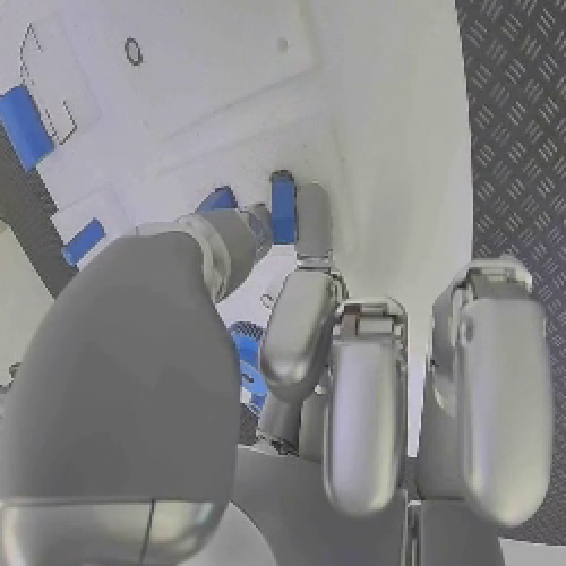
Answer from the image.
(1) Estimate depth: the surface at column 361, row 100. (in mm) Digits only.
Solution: 107
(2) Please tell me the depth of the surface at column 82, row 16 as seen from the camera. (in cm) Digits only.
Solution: 13.2
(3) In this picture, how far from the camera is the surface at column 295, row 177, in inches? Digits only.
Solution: 5.2
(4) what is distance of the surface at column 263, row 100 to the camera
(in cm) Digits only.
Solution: 12.1
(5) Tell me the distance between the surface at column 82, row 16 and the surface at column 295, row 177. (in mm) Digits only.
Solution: 153
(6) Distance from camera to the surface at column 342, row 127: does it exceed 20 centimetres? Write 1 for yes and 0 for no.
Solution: 0
